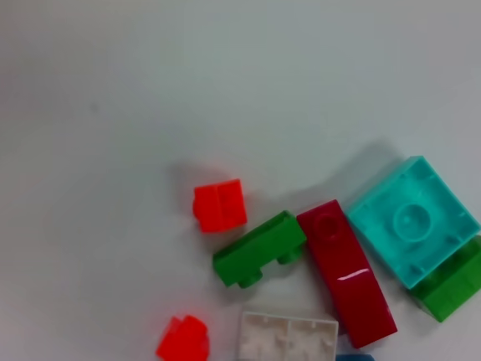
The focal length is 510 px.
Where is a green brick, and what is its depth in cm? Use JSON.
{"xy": [278, 239], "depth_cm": 16.7}
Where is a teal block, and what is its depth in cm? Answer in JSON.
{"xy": [411, 219], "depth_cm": 17.1}
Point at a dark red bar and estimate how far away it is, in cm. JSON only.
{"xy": [333, 244], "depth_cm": 17.1}
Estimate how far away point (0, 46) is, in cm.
18.2
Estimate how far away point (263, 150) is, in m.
0.181
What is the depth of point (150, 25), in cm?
18.1
